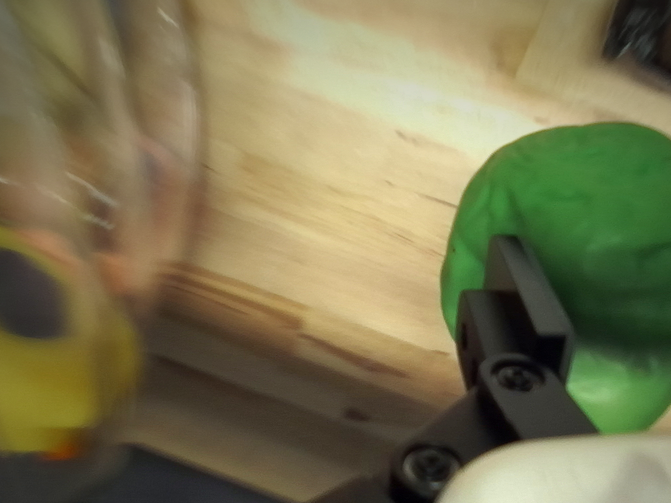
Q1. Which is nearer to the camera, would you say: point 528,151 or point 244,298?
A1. Point 528,151.

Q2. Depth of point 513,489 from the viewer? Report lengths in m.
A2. 0.072m.

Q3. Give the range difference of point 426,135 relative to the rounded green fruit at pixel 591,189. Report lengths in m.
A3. 0.150m.

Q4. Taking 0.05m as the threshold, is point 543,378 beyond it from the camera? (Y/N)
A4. Y.

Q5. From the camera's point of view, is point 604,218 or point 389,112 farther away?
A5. Point 389,112.

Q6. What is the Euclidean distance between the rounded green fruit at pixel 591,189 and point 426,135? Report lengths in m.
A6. 0.155m.

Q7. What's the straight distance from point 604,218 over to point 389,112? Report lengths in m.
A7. 0.167m.

